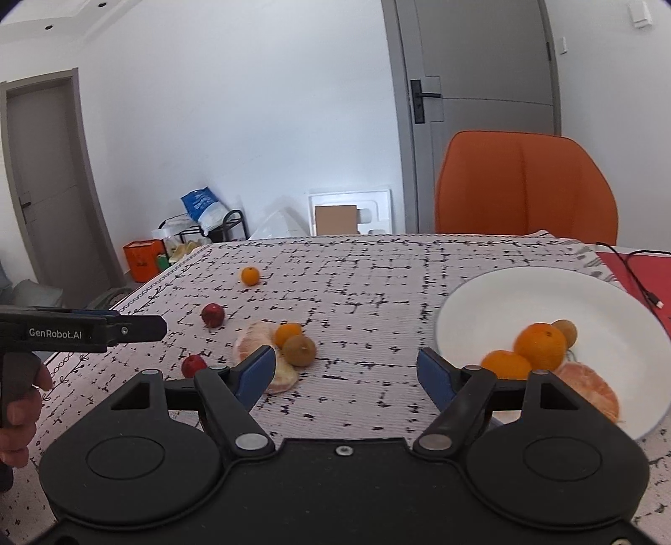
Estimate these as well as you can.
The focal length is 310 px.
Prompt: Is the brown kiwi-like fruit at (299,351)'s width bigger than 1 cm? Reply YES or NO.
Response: YES

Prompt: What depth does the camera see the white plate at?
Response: 25.6 cm

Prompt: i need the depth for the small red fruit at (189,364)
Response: 23.9 cm

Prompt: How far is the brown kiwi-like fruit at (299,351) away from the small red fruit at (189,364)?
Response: 9.9 cm

